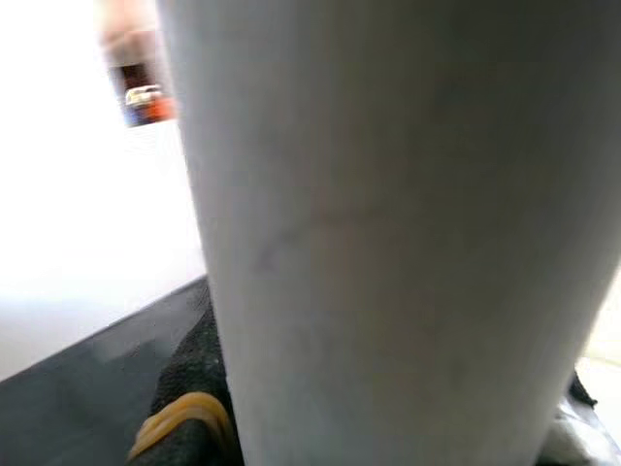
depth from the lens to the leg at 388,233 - 46 mm
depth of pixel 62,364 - 371 mm
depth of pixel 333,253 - 50 mm
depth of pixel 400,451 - 63 mm
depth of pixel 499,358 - 54 mm
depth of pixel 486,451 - 63 mm
